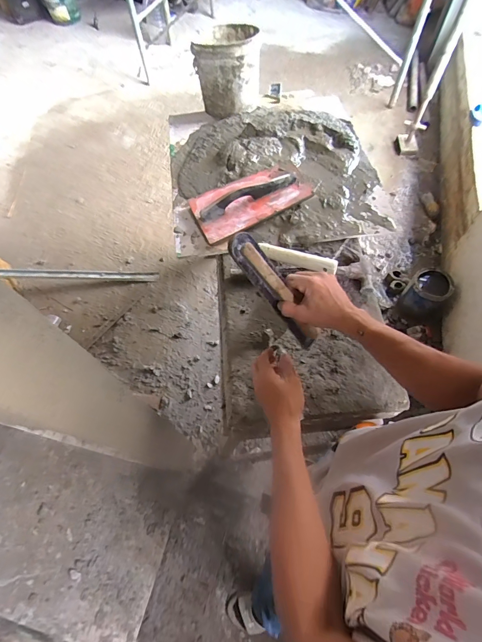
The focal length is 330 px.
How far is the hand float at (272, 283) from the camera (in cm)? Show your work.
Opposite edges: (233, 236), (315, 339)
True span ≈ 20.8 cm
Span in pixels = √((315 - 233)² + (339 - 236)²) = 132 px
Depth = focal length × true span / span in pixels = 330 × 20.8 / 132 = 52.0 cm
